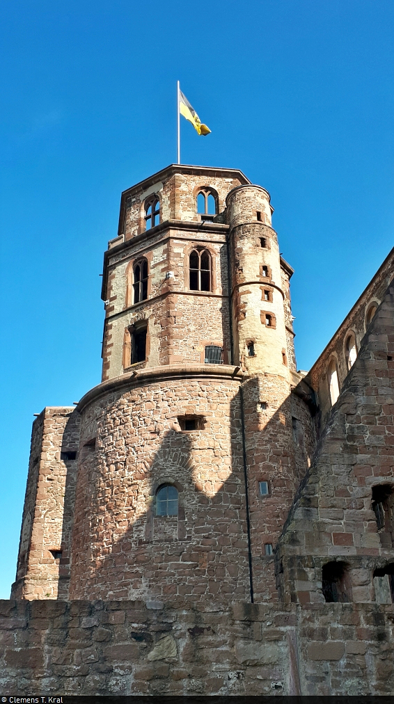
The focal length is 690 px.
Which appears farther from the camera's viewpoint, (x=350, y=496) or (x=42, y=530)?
(x=42, y=530)

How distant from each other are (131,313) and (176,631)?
17.5 m

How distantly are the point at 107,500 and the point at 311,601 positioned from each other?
37.4ft

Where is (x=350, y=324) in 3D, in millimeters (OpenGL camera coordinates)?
(4958, 888, -22172)

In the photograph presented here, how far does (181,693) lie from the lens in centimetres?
773

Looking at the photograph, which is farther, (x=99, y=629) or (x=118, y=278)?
(x=118, y=278)

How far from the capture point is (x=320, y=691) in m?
8.22

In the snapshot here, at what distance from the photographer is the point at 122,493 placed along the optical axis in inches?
763

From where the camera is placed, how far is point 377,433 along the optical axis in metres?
10.5

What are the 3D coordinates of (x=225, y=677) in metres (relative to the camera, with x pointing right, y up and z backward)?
(0.33, -3.74, -7.86)

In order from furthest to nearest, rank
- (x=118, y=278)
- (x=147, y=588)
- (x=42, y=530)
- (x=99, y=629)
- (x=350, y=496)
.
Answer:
(x=118, y=278) > (x=42, y=530) > (x=147, y=588) > (x=350, y=496) > (x=99, y=629)

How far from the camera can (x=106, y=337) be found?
82.4 ft

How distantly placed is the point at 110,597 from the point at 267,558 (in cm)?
428

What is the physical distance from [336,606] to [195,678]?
2058 millimetres

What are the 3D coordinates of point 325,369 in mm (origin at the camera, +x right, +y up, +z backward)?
(4403, -609, -23531)

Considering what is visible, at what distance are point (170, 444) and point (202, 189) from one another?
12.0m

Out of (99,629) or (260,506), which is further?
(260,506)

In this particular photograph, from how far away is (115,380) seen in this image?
69.8ft

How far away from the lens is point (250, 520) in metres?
18.6

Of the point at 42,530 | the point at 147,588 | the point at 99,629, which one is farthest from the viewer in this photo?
the point at 42,530

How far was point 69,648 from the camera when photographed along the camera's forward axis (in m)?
7.76

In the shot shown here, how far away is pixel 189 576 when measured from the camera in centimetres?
1759

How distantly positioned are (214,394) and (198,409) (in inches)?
28.1
